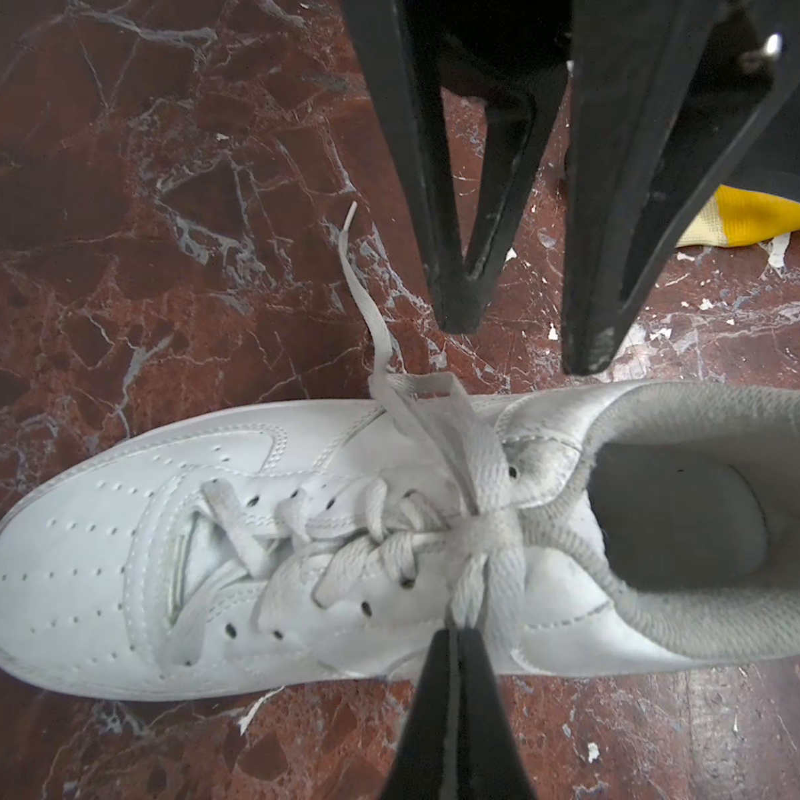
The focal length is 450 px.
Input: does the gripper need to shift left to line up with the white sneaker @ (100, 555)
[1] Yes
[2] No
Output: [1] Yes
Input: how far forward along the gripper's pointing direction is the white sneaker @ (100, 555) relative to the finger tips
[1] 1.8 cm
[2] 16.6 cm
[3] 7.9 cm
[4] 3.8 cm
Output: [4] 3.8 cm
